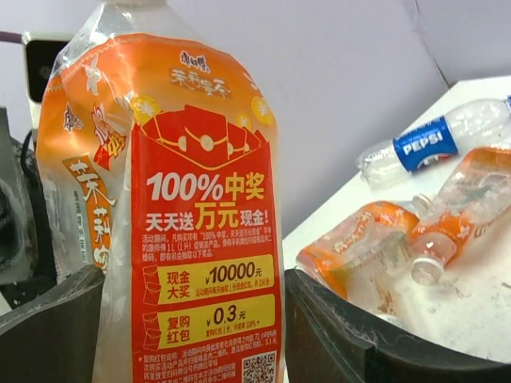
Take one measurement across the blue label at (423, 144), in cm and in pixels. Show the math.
Actual size ≈ 5.6 cm
Opposite edges: (417, 128), (431, 163)
Size in pixels = √((431 − 417)² + (163 − 128)²) = 38 px
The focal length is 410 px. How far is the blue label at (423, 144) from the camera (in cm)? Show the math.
Depth = focal length × actual size ÷ size in pixels = 410 × 5.6 ÷ 38 = 60.4 cm
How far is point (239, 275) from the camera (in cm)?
12.1
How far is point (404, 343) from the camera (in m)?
0.08
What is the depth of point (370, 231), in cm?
51.9
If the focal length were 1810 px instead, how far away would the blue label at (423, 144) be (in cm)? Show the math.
Depth = focal length × actual size ÷ size in pixels = 1810 × 5.6 ÷ 38 = 266.7 cm
